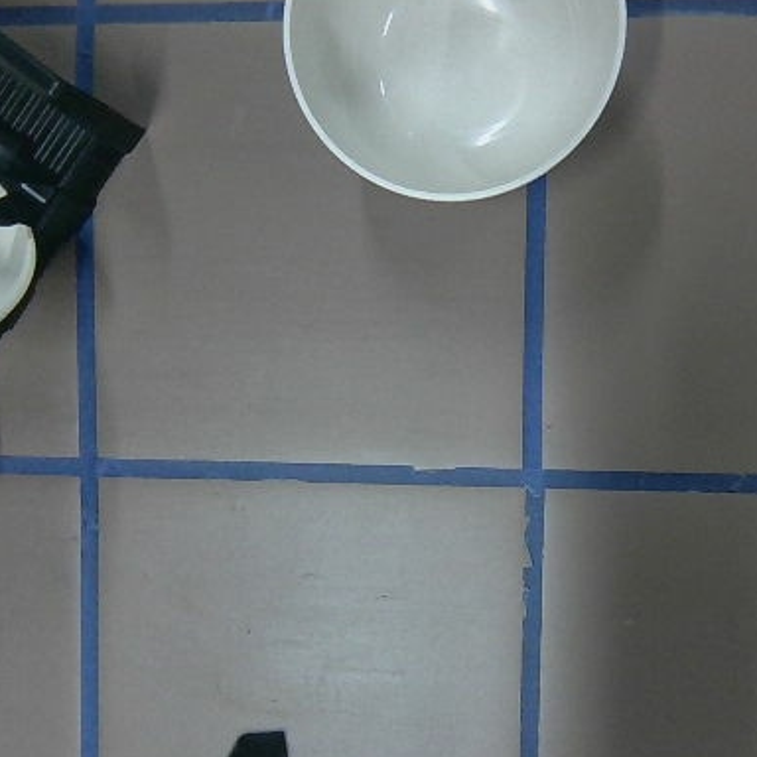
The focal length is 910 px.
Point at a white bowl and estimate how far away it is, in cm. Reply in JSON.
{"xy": [454, 66], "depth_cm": 45.4}
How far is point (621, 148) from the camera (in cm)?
45.9
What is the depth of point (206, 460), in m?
0.49
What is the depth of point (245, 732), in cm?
49.4
